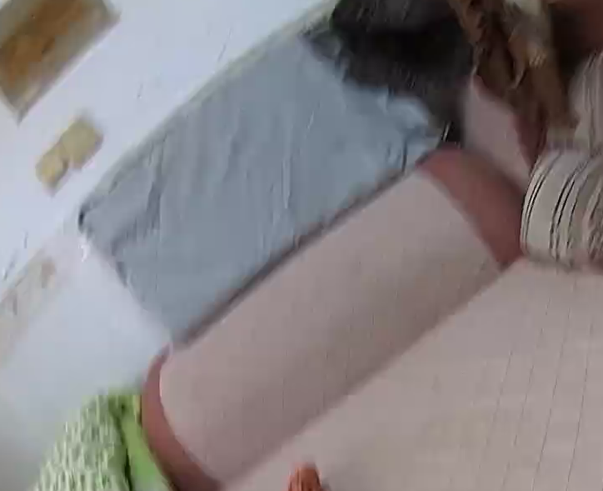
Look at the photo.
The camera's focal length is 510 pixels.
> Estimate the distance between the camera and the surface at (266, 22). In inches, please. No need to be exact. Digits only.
41
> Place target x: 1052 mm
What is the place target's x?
1052 mm
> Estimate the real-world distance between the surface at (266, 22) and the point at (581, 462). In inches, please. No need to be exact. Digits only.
40
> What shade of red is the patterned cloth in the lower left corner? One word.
Green
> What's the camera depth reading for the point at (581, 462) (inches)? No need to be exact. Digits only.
15
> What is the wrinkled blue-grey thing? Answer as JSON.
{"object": "cloth"}
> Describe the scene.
A tilted, blurry view shows what looks like a sofa with a pale, lined cover and reddish-brown edges. A wrinkled blue-grey cloth lies along its back, with dark and brown fabric-like items at the top and a striped white item at the right. A patterned green cloth is at the lower left, next to a white wall.
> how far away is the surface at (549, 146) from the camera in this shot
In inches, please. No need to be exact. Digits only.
29
